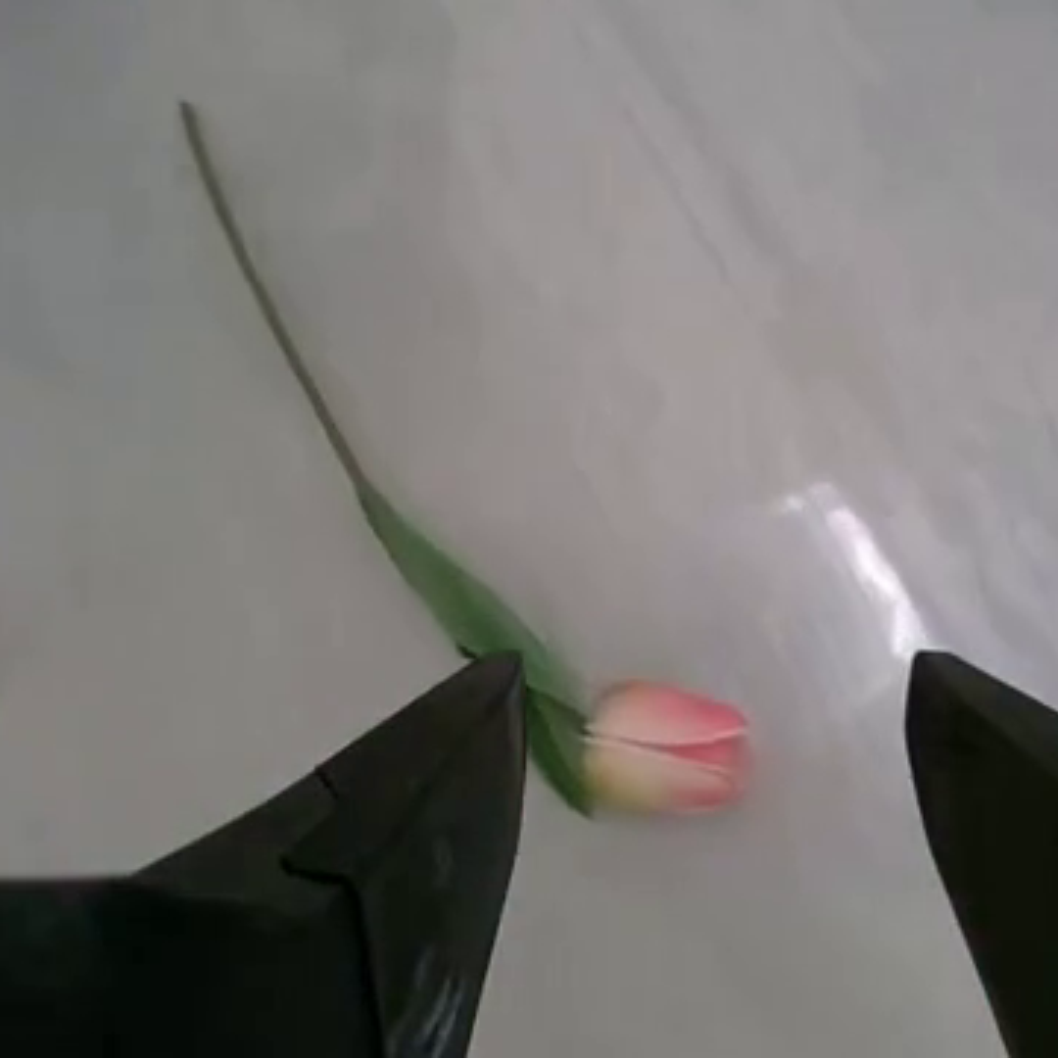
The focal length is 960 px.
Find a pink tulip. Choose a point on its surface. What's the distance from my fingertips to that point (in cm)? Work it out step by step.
Where the fingertips would meet: pixel (724, 699), depth ≈ 10.9 cm
Pink tulip: pixel (668, 747), depth ≈ 25.1 cm
Ahead = object depth − fingertip depth = 25.1 − 10.9 = 14.2 cm
Right of the fingertips ≈ -0.1 cm
Down from the fingertips ≈ 3.7 cm
Straight-line distance = √(ahead² + right² + down²) = √(14.2² + (-0.1)² + 3.7²) = 14.7 cm
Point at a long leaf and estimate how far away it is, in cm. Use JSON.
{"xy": [480, 621], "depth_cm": 28.7}
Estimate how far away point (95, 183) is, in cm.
35.6
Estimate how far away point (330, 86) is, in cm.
35.5
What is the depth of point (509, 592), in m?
0.301
